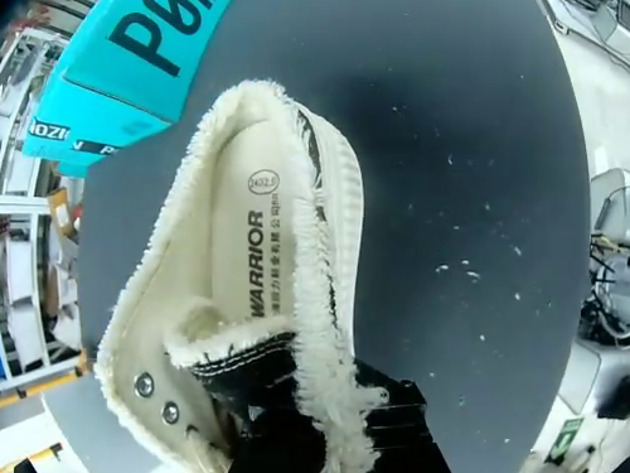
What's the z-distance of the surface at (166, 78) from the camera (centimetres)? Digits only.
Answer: 21
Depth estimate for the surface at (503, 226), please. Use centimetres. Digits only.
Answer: 14
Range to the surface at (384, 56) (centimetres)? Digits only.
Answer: 18
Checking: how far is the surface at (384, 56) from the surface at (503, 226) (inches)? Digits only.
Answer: 6
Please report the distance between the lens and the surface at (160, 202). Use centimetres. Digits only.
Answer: 25
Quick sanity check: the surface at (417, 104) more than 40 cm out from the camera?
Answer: No.
